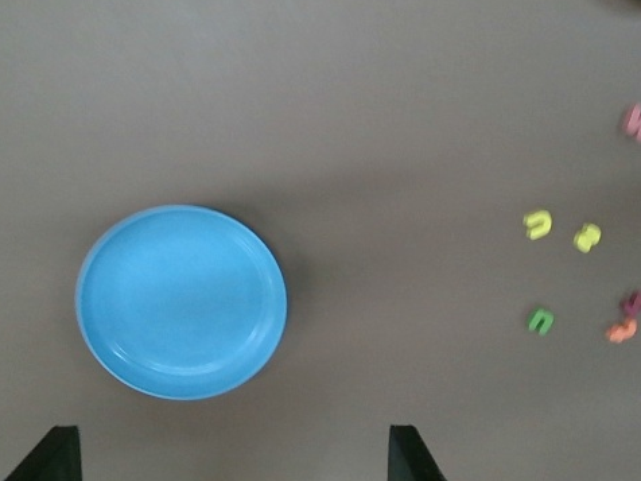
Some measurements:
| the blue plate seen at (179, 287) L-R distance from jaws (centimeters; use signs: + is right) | -7.8 |
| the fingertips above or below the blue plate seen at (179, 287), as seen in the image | below |
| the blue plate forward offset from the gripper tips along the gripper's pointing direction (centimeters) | 34.9 |
